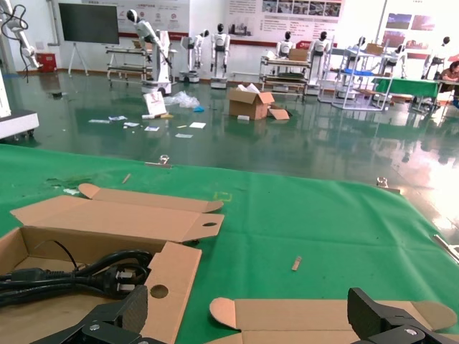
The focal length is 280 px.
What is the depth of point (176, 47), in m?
5.81
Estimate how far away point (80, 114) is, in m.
3.82
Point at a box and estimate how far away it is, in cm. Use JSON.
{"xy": [251, 104], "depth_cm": 403.8}
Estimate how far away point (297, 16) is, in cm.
557.1
